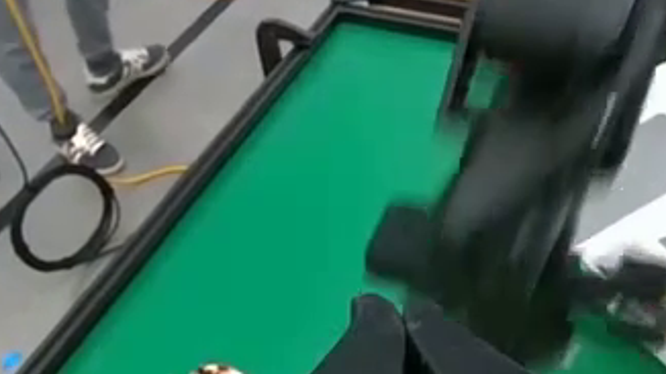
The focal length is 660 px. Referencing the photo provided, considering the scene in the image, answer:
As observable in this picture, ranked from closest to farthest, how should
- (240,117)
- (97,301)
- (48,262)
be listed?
(97,301) < (240,117) < (48,262)

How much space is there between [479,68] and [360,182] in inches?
15.18

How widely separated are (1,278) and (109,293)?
4.404 ft

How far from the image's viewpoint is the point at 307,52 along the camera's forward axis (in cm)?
82.7

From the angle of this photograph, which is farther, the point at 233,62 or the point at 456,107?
the point at 233,62

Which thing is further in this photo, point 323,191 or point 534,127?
point 323,191

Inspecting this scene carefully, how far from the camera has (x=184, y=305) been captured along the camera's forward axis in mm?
598

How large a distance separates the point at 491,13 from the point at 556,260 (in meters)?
0.117

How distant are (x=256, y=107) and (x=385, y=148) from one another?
6.18 inches

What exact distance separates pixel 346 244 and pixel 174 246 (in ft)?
0.557

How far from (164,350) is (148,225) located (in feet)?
0.455

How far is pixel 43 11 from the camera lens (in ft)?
8.799

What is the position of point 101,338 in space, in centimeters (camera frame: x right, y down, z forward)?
(-20.7, 13.5, 58.3)

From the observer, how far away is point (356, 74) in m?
0.806

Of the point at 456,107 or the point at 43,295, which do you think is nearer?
the point at 456,107

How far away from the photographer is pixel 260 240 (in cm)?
64.1

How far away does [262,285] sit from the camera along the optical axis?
1.981 feet

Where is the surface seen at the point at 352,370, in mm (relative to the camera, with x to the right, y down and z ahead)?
(2, 21, 76)

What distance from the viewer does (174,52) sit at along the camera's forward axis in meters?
2.401

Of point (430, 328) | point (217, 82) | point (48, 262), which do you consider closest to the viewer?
point (430, 328)

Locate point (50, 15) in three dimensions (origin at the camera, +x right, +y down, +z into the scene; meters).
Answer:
(-1.123, -0.679, 2.653)

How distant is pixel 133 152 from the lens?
204.0 cm

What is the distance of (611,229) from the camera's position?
559 millimetres
